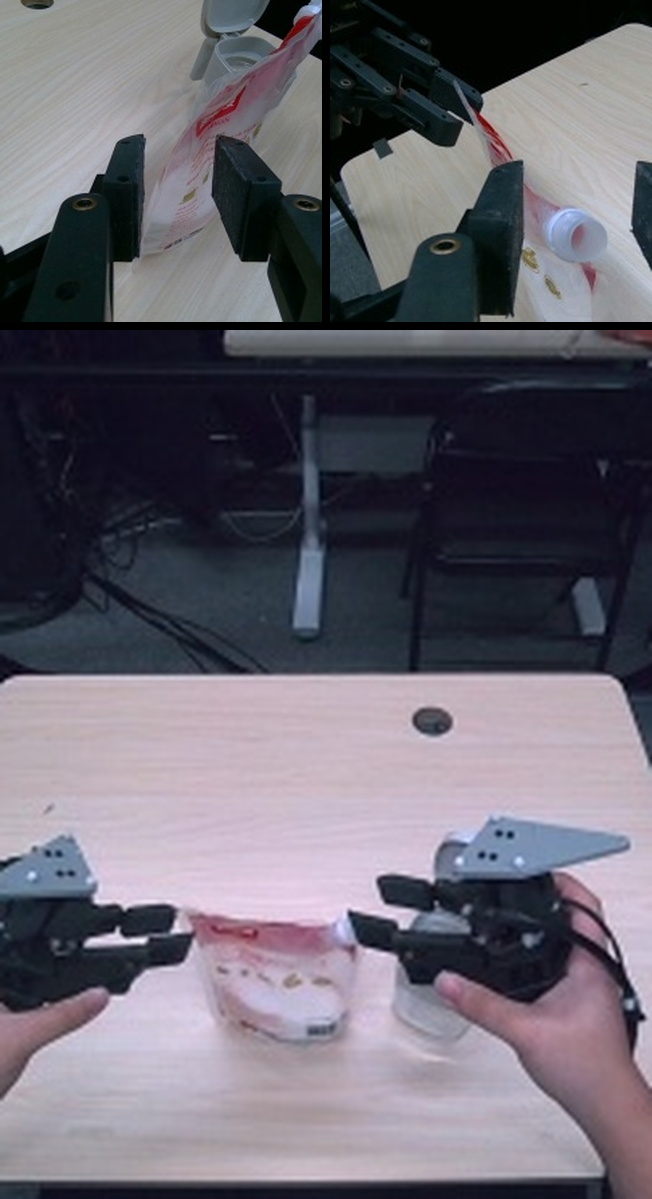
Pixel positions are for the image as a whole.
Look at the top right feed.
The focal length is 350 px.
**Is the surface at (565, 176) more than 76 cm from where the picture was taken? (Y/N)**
N.

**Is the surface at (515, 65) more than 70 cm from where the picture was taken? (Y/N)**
Y.

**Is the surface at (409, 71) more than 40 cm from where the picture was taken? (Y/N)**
N.

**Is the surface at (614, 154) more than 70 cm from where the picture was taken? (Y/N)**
N.

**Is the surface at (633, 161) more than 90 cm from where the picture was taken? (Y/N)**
N.

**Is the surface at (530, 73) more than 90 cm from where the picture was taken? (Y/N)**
N.

